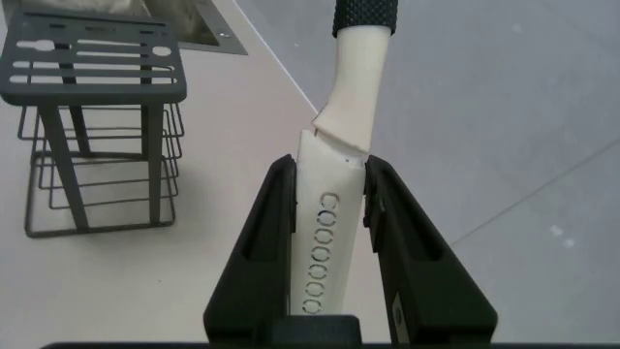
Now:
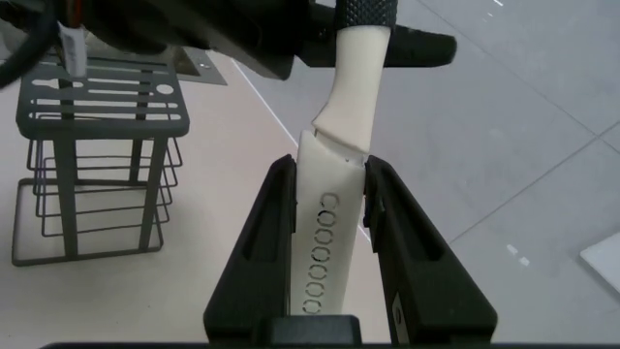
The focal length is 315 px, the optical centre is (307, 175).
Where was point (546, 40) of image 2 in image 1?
out of view
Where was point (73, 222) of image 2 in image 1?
[77, 195]
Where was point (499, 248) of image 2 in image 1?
[542, 230]
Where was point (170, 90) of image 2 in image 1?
[168, 52]
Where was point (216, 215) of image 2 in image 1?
[231, 189]
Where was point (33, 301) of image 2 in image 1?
[46, 273]
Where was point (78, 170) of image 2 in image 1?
[89, 141]
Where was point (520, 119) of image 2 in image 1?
[578, 80]
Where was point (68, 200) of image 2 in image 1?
[68, 172]
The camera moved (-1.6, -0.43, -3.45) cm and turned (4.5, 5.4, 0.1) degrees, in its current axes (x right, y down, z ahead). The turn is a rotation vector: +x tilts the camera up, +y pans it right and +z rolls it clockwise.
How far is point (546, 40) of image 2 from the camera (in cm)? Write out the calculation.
In image 1: out of view, so can't triangulate
Depth ≈ 41.4 cm
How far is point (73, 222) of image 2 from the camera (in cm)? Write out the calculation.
In image 1: (77, 195)
Lens distortion: small
Without the rotation = (77, 195) rotated by (-4.5, -5.4, -0.1) degrees = (26, 223)
Shift in x = 26 - 73 = -47 px
Pixels from centre = 26 - 307 = -281 px
Depth = (focal length * move right - pixels from centre * move ahead) / shift = (315 * (-1.6) - (-281) * (-3.45)) / (-47) = (-504 - 969.45) / (-47) = -1473.45 / (-47) = 31.4 cm
